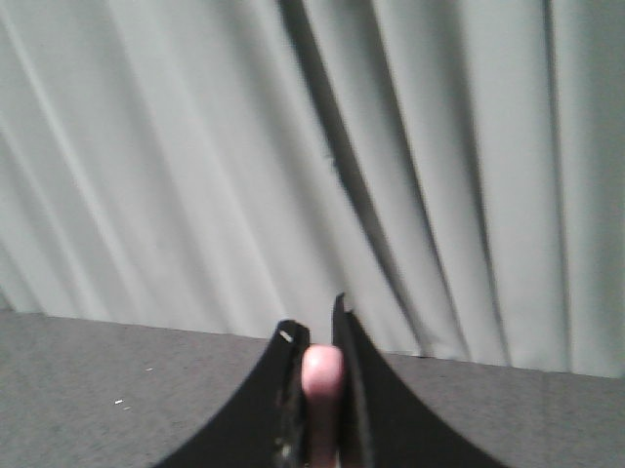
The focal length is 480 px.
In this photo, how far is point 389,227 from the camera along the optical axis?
0.580 metres

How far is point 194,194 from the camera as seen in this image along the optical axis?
689 millimetres

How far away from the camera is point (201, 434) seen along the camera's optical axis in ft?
0.227

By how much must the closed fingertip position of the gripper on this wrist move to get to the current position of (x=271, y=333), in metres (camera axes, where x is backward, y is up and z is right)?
(-0.668, -0.150, -0.064)

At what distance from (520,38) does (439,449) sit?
1.484 feet

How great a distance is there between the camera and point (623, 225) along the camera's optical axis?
0.484 m

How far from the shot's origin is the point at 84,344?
89.1 cm

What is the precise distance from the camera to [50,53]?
646 mm

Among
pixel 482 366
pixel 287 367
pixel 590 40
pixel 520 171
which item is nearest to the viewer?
pixel 287 367

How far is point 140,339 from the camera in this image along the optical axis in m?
0.865

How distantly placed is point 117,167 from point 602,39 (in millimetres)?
611

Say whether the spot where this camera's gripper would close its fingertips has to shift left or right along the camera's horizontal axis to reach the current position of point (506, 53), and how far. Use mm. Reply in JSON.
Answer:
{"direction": "right", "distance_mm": 177}

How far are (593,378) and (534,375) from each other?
64 mm

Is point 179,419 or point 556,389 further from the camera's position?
point 179,419

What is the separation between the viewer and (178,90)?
60.7 centimetres

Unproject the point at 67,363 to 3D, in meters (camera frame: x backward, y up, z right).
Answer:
(-0.854, -0.247, -0.425)

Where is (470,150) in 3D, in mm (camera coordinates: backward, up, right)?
(-516, 77, 172)

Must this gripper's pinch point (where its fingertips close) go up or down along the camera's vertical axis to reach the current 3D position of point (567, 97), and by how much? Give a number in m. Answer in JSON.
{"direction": "up", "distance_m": 0.145}

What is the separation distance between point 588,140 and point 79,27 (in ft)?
1.961

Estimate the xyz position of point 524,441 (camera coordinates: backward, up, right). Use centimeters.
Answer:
(-53.0, -23.9, 23.5)

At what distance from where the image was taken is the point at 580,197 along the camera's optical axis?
1.575 feet

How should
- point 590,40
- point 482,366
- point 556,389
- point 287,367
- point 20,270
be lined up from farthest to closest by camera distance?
point 20,270, point 482,366, point 556,389, point 590,40, point 287,367

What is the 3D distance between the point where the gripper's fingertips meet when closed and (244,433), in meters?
0.049

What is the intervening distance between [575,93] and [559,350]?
1.044 feet

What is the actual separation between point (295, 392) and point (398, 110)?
0.474m

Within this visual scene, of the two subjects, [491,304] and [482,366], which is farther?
[482,366]

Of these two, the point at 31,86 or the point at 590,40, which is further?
the point at 31,86
